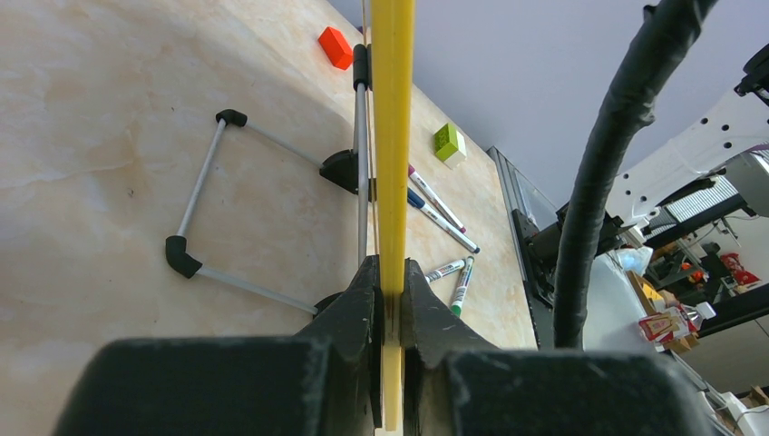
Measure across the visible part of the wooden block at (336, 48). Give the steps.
Real span ≈ 5.7 cm
Endpoints: (325, 29), (347, 66)
Span in the image = √((347 - 325)² + (66 - 29)²) = 43 px
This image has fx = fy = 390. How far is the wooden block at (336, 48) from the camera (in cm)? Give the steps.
Distance from the camera = focal length × real span / span in the image = 390 × 5.7 / 43 = 51.7 cm
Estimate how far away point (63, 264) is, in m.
0.182
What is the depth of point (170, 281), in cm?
21.3
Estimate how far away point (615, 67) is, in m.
0.746
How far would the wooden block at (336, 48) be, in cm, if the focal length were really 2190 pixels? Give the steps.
Distance from the camera = focal length × real span / span in the image = 2190 × 5.7 / 43 = 290.3 cm
